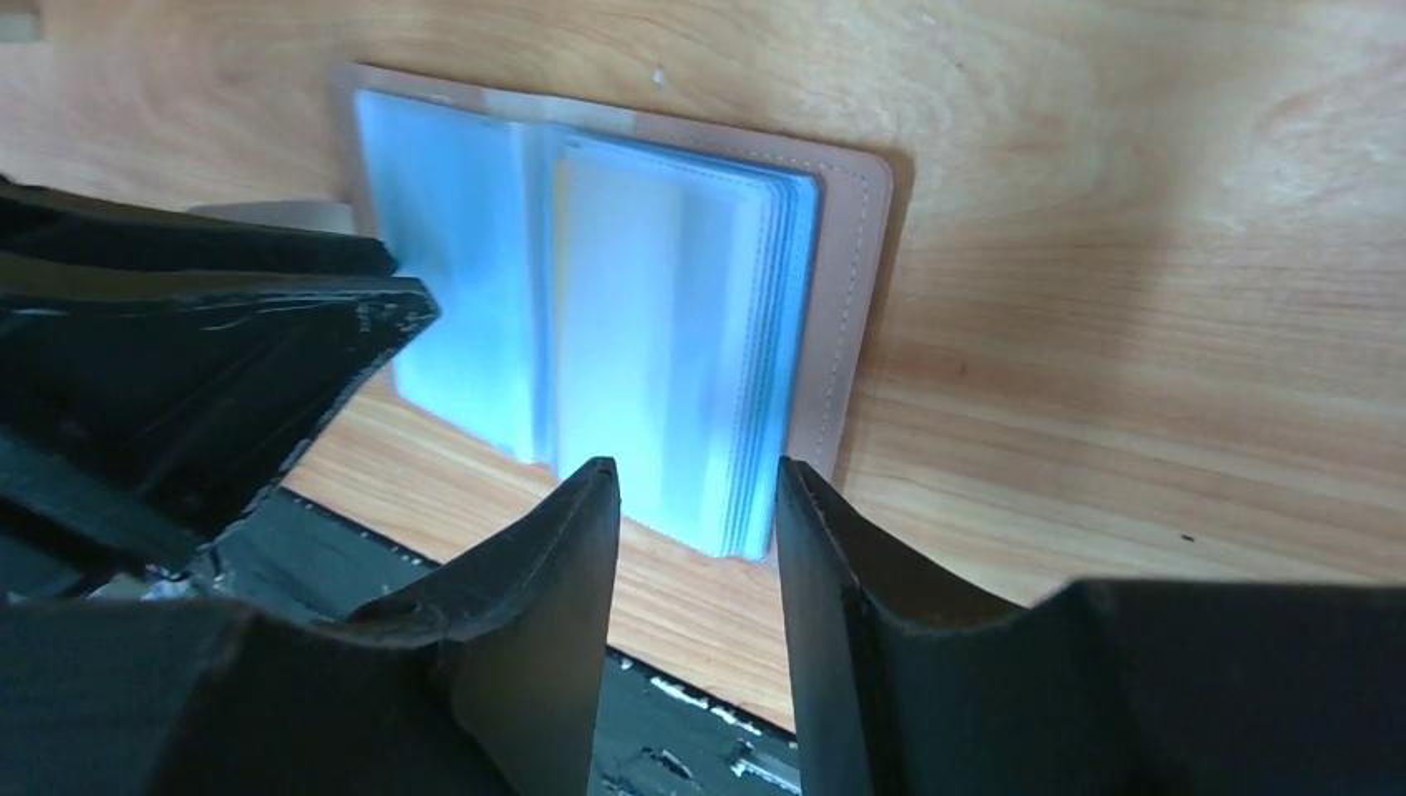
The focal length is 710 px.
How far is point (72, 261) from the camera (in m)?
0.156
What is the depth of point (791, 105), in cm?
13.9
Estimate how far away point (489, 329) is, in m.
0.197
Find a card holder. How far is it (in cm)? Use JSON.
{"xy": [617, 252], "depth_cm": 16.0}
